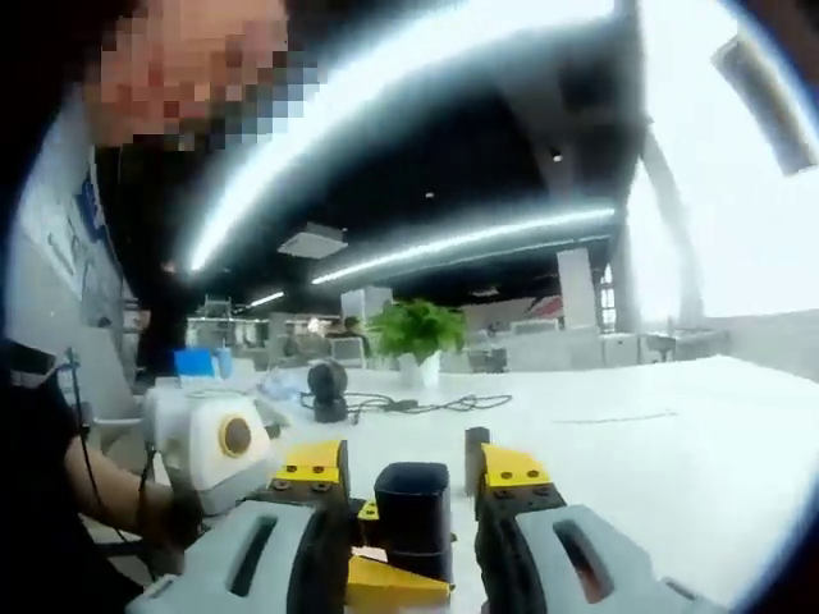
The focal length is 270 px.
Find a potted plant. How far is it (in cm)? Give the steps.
Position in the image: (411, 331)
Opposite edges: (396, 358), (447, 309)
Apparent span = √((447 − 396)² + (358 − 309)²) = 71 px
Real span ≈ 23.6 cm
Depth = focal length × real span / apparent span = 270 × 23.6 / 71 = 89.7 cm
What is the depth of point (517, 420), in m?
0.49
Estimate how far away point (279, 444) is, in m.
0.40
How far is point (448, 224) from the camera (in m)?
3.63
